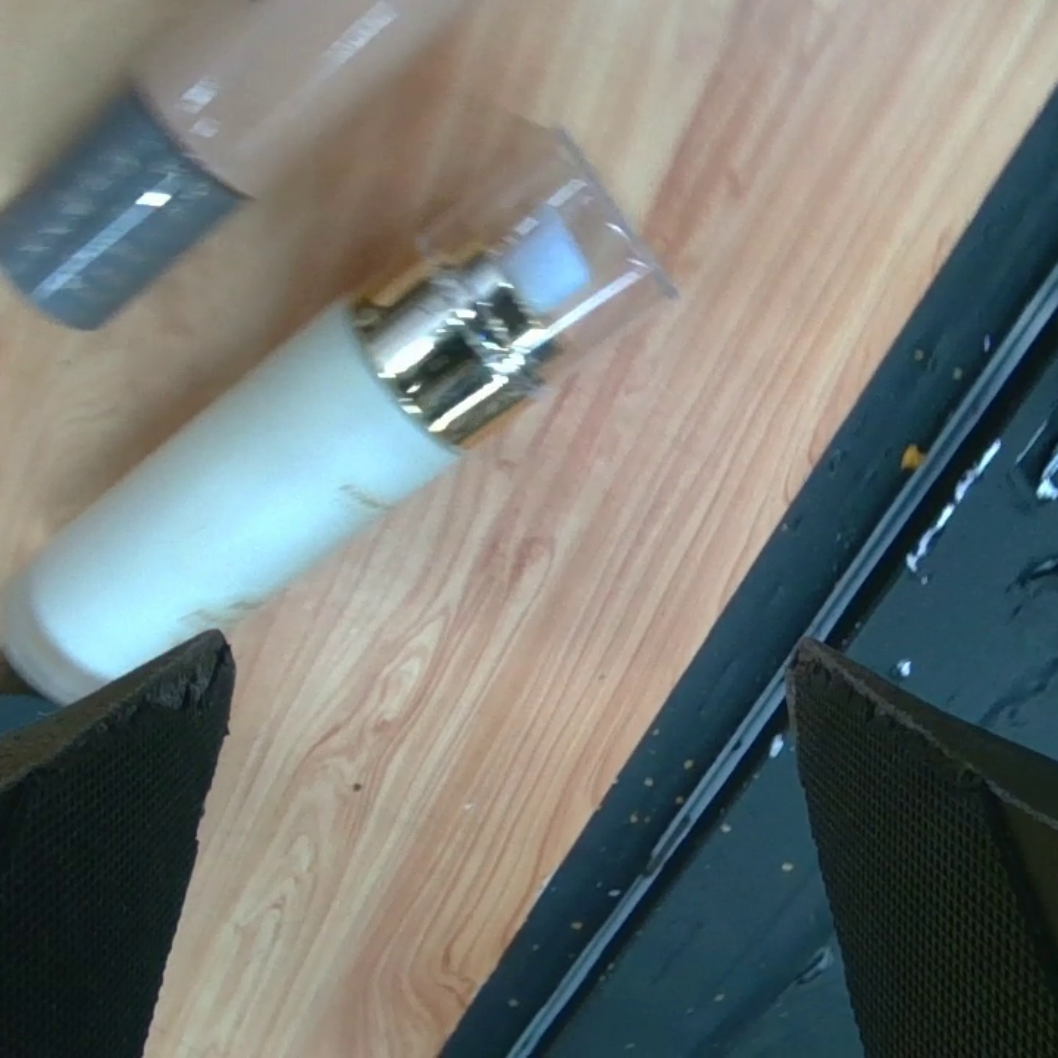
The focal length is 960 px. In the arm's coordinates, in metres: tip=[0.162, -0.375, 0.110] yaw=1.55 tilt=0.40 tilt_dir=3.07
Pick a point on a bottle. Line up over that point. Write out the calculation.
Bottle: at (391, 384)
Spot straight below the gripper: (502, 433)
Offset right in the image ≈ -0.023 m
Offset up in the image ≈ 0.026 m
Image right, in the arm's axes = (cos(yaw), sin(yaw)) = (cos(1.55), sin(1.55)) = (0.021, 1.000)
Image up, in the arm's axes = (-sin(yaw), cos(yaw)) = (-1.000, 0.021)
Move = offset right × image right + offset up × image up = -0.023 × (0.021, 1.000) + 0.026 × (-1.000, 0.021) = (-0.026, -0.022) m
Target = tip + move = (0.162, -0.375) + (-0.026, -0.022) = (0.136, -0.397) m
Length of the move = √((-0.026)² + (-0.022)²) = 0.034 m
Lined up already (within 0.02 m)? 0.034 ≥ 0.02, so no
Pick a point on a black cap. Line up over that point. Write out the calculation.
Black cap: at (124, 203)
Spot straight below the gripper: (502, 433)
Offset right in the image ≈ -0.071 m
Offset up in the image ≈ 0.060 m
Image right, in the arm's axes = (cos(yaw), sin(yaw)) = (cos(1.55), sin(1.55)) = (0.021, 1.000)
Image up, in the arm's axes = (-sin(yaw), cos(yaw)) = (-1.000, 0.021)
Move = offset right × image right + offset up × image up = -0.071 × (0.021, 1.000) + 0.060 × (-1.000, 0.021) = (-0.061, -0.070) m
Target = tip + move = (0.162, -0.375) + (-0.061, -0.070) = (0.101, -0.445) m
Length of the move = √((-0.061)² + (-0.070)²) = 0.093 m
Lined up already (within 0.02 m)? 0.093 ≥ 0.02, so no
